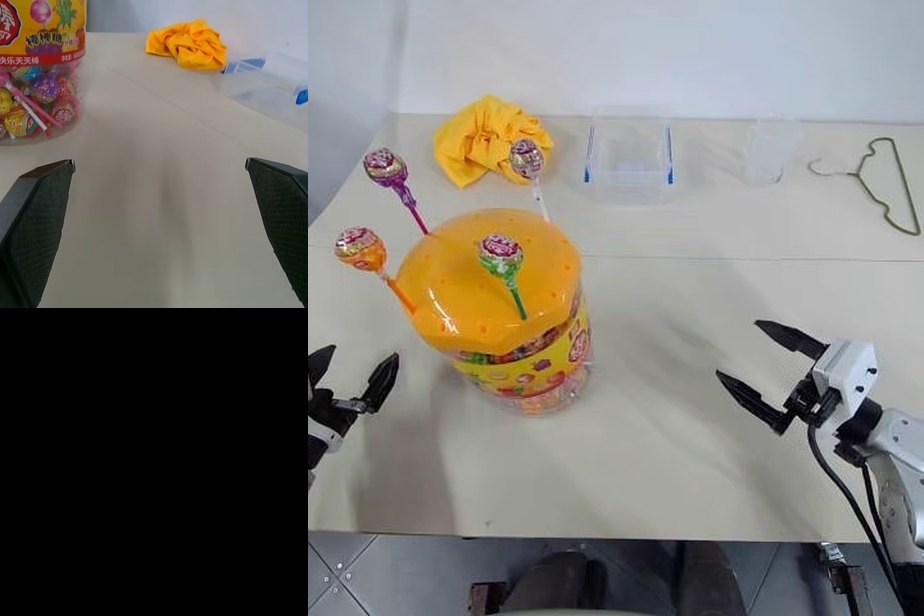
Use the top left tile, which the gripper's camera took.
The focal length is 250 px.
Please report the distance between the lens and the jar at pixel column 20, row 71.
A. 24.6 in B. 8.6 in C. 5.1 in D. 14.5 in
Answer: B
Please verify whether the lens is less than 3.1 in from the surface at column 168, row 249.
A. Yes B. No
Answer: B
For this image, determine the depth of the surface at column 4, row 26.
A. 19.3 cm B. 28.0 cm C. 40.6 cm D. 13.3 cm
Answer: A
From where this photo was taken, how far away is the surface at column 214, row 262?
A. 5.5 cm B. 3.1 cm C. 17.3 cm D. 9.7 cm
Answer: C
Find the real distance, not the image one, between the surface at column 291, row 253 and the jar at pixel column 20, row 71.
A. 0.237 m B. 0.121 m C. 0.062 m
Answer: A
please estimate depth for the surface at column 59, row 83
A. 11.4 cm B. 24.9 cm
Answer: B
